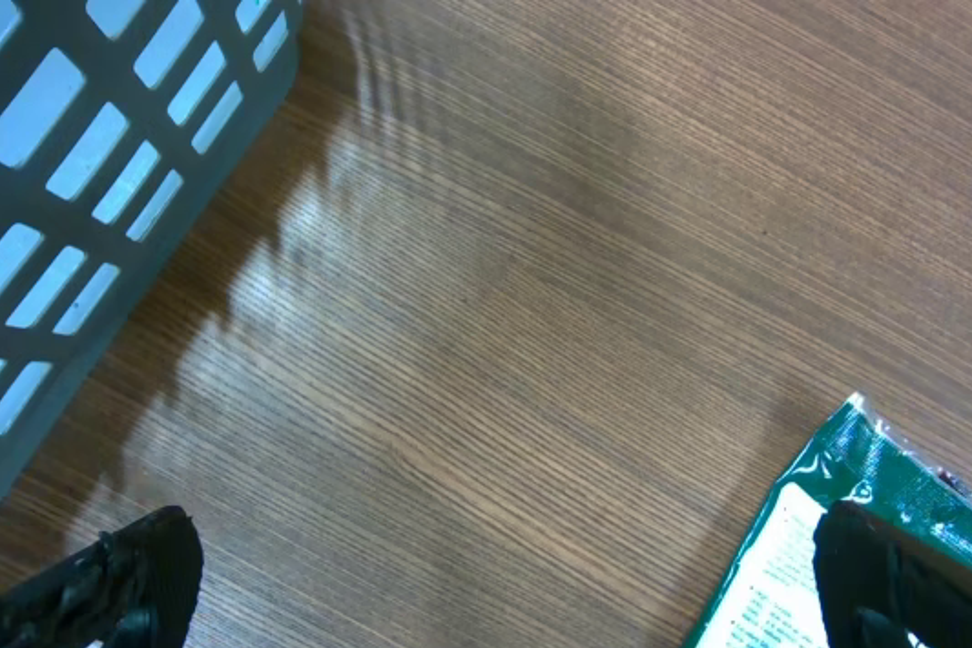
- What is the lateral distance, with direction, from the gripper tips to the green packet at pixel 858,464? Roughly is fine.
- From here, 15 centimeters to the right.
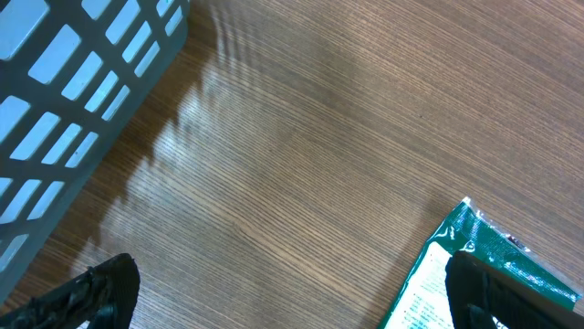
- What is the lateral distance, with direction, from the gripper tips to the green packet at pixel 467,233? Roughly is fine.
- From here, 15 centimeters to the right.
